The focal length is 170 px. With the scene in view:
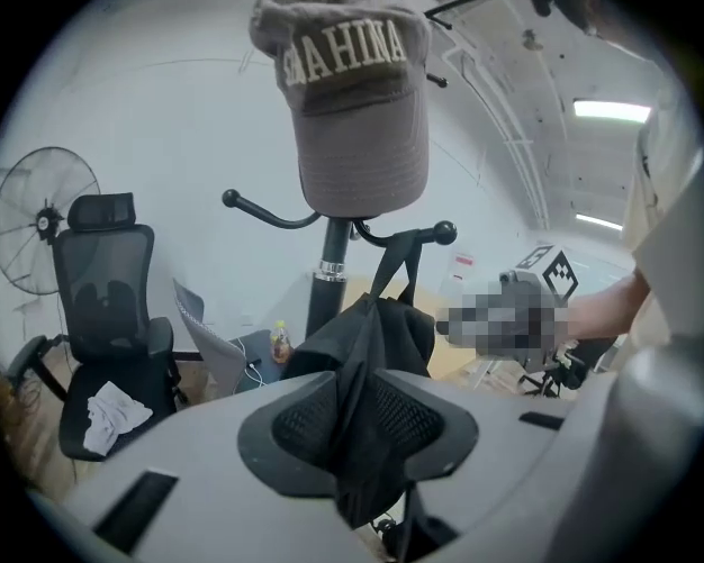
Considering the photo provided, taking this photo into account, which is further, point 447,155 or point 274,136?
point 447,155

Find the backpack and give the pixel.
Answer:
(370, 330)

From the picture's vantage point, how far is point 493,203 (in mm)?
1896

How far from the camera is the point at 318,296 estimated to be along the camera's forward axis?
0.724 ft

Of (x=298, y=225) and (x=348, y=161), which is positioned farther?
(x=298, y=225)

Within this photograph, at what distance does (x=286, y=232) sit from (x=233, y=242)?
33.7cm

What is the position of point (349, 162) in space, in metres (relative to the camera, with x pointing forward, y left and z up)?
(0.106, 0.002, 0.085)

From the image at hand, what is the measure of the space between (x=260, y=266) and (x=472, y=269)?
2.00 m

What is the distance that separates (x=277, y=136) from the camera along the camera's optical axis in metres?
0.81

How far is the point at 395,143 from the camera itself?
0.314 feet

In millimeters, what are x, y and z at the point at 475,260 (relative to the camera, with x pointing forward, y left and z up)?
(1606, -1338, 236)

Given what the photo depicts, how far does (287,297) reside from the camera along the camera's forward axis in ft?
3.77

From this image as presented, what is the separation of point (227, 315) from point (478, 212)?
9.364 feet

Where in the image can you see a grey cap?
(361, 107)

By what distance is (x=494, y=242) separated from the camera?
2.16 metres

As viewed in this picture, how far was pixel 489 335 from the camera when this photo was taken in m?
0.17

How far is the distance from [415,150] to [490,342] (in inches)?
8.79

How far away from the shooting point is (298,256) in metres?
1.09

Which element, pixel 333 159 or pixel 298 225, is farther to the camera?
pixel 298 225
